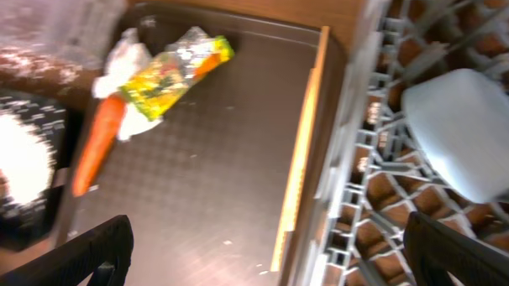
The left/right gap between the gripper fingers and the brown tray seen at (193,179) measures 9.1 cm left.
The off-center distance of the orange carrot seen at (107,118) from the gripper centerline is 19.5 cm left.
